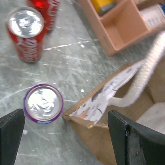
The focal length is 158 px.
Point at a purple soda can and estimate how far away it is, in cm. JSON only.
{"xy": [43, 104], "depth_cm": 24.7}
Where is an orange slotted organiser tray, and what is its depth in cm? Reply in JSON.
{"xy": [121, 30], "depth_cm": 40.0}
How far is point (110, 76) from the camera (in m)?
0.393
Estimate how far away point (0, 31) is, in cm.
35.2
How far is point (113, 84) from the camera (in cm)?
26.4
